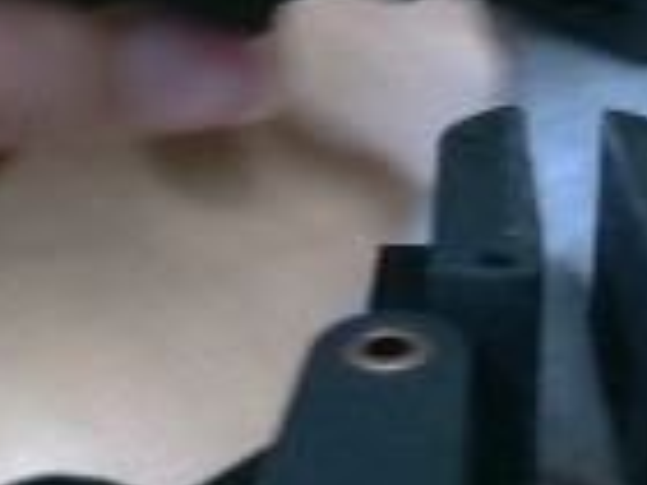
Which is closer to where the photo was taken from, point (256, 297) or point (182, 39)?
point (182, 39)
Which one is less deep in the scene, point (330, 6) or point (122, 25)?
point (122, 25)
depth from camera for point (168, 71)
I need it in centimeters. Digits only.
12
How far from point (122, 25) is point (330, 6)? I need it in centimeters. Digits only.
7
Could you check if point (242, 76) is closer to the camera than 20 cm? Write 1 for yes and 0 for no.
1
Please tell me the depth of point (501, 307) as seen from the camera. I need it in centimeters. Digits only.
7
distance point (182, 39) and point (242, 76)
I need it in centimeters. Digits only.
1
